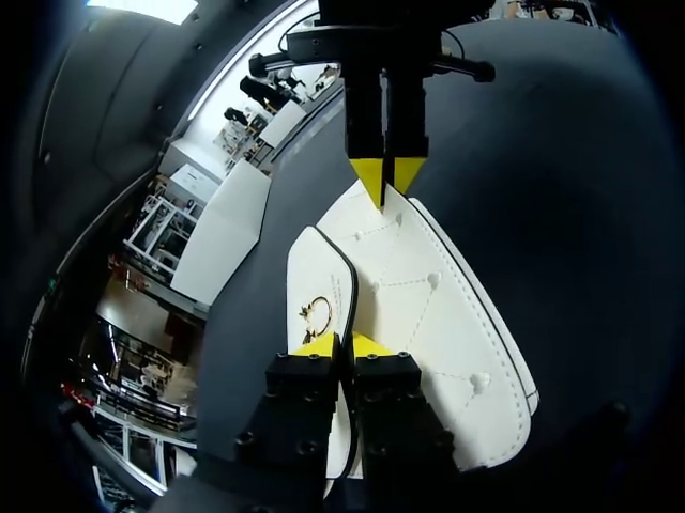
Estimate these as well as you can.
**Question:** In this picture, how far from the camera is the spot at pixel (167,345), in inches? Answer in a sentence.
**Answer:** The depth is 117.9 inches.

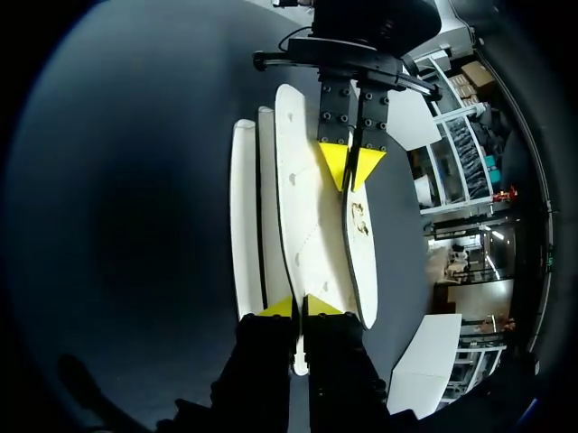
**Question:** In this picture, how far from the camera is the white panel at (307,207), in inches? Answer in a sentence.
**Answer:** The depth is 4.9 inches.

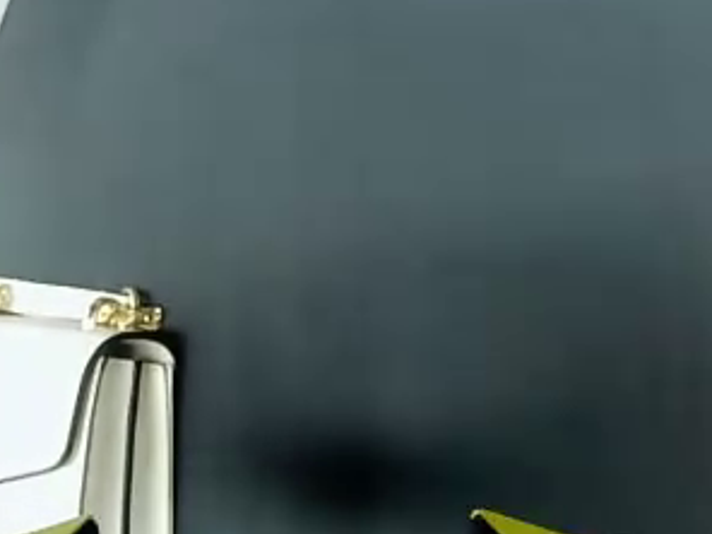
**Question:** In this picture, how far from the camera is the gold clasp at (123,313), in inches? Answer in a sentence.
**Answer:** The depth is 8.4 inches.

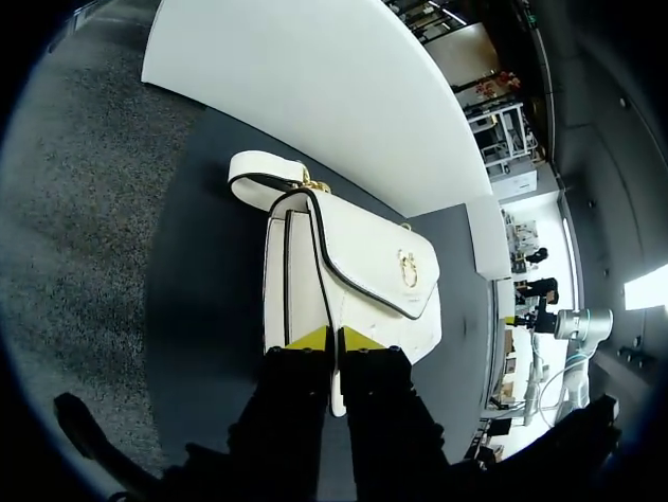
**Question:** In this picture, how far from the camera is the strap at (260,172), in inches? Answer in a sentence.
**Answer:** The depth is 5.3 inches.

